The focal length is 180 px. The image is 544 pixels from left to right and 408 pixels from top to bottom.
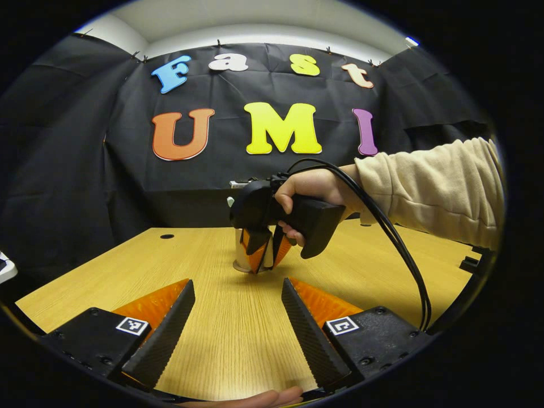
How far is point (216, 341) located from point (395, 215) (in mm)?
275

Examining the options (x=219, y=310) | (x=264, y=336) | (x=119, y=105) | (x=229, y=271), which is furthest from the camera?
(x=119, y=105)

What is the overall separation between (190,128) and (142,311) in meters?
0.787

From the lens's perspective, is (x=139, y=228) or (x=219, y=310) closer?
(x=219, y=310)

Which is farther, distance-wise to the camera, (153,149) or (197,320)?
(153,149)

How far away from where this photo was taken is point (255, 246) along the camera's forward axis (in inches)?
11.03

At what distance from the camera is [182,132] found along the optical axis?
2.141 feet

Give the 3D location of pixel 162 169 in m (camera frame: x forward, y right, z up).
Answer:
(0.634, -0.440, 0.166)

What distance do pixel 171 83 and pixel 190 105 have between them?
0.230 m

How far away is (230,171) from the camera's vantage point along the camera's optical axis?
70.7 cm

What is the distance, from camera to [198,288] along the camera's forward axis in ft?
0.887

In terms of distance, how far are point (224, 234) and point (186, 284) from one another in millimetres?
510

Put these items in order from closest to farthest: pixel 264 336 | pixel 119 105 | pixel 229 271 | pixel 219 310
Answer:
1. pixel 264 336
2. pixel 219 310
3. pixel 229 271
4. pixel 119 105

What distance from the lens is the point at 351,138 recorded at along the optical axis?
80.0 cm

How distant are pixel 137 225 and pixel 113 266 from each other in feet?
1.346

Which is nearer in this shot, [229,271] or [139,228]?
[229,271]

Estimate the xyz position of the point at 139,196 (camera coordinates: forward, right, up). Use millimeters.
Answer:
(616, -552, 39)

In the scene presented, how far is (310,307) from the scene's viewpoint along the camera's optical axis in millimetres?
103

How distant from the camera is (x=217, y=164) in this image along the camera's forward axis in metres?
0.694

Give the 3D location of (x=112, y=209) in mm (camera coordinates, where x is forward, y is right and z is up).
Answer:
(544, -662, -24)

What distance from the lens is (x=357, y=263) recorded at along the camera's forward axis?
1.235 feet

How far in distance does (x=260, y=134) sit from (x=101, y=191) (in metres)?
0.746

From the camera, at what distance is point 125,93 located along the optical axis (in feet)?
1.657
